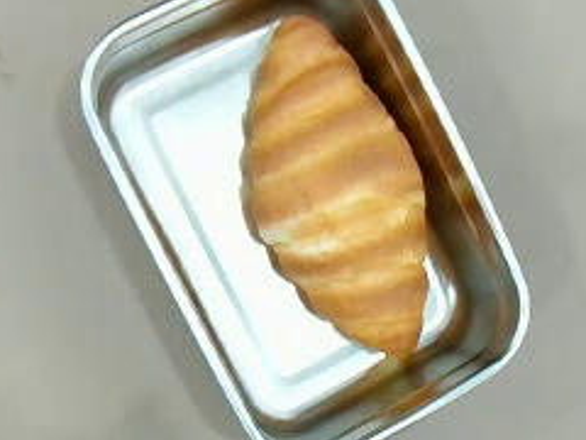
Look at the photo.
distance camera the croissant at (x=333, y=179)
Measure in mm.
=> 339 mm
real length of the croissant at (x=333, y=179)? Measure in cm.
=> 13 cm
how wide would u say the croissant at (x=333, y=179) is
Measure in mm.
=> 71 mm
